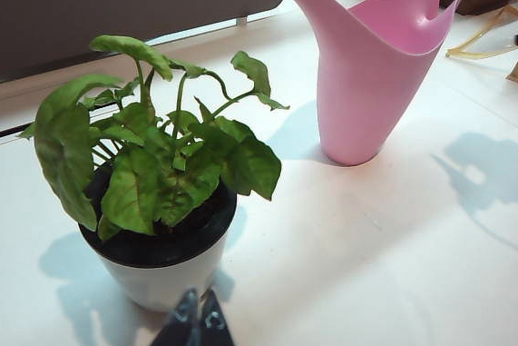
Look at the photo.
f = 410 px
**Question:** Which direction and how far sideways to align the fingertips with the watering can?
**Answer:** Right by 14.3 centimeters.

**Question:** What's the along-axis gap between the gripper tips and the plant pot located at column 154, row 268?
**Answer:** 15.6 centimeters.

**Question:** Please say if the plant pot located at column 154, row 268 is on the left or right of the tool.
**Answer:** Left.

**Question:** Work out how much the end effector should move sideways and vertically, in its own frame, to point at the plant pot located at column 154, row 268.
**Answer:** Left by 5.7 centimeters; down by 15.2 centimeters.

